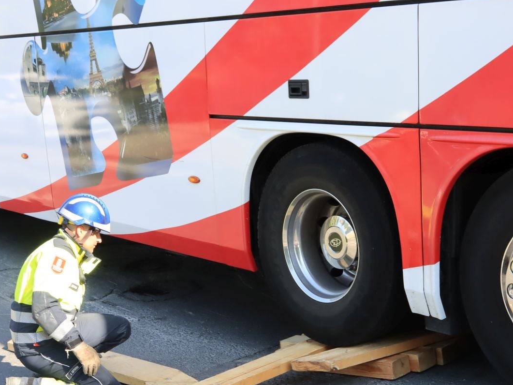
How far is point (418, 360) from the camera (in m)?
4.844
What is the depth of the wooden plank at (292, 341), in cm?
522.7
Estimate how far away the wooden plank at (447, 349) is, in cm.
493.0
